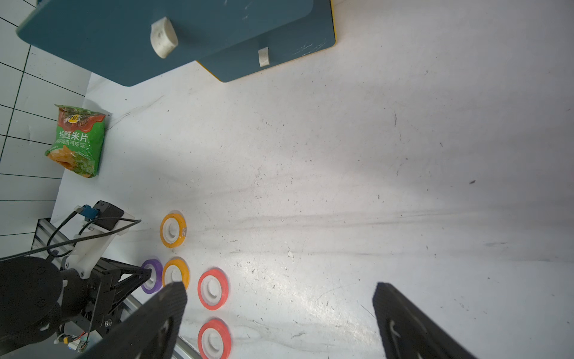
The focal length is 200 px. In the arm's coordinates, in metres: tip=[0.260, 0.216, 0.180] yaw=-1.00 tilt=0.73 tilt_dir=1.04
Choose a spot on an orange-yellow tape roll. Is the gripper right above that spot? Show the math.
Orange-yellow tape roll: at (174, 228)
Going straight down, the gripper lands at: (331, 247)
Offset right in the image ≈ -0.268 m
Offset up in the image ≈ 0.014 m
Image right, in the arm's axes = (cos(yaw), sin(yaw)) = (cos(-1.00), sin(-1.00)) = (0.540, -0.841)
Image up, in the arm's axes = (-sin(yaw), cos(yaw)) = (0.841, 0.540)
Move = offset right · image right + offset up · image up = -0.268 · (0.540, -0.841) + 0.014 · (0.841, 0.540) = (-0.133, 0.233) m
Goal = tip + move = (0.260, 0.216) + (-0.133, 0.233) = (0.127, 0.449) m
Distance to move = √((-0.133)² + 0.233²) = 0.268 m
Lined up (within 0.02 m)? 0.268 ≥ 0.02, so no
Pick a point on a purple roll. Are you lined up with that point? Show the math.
Purple roll: at (152, 286)
Going straight down, the gripper lands at: (331, 247)
Offset right in the image ≈ -0.313 m
Offset up in the image ≈ -0.080 m
Image right, in the arm's axes = (cos(yaw), sin(yaw)) = (cos(-1.00), sin(-1.00)) = (0.540, -0.841)
Image up, in the arm's axes = (-sin(yaw), cos(yaw)) = (0.841, 0.540)
Move = offset right · image right + offset up · image up = -0.313 · (0.540, -0.841) + (-0.080) · (0.841, 0.540) = (-0.236, 0.220) m
Goal = tip + move = (0.260, 0.216) + (-0.236, 0.220) = (0.024, 0.436) m
Distance to move = √((-0.236)² + 0.220²) = 0.323 m
Lined up (within 0.02 m)? 0.323 ≥ 0.02, so no
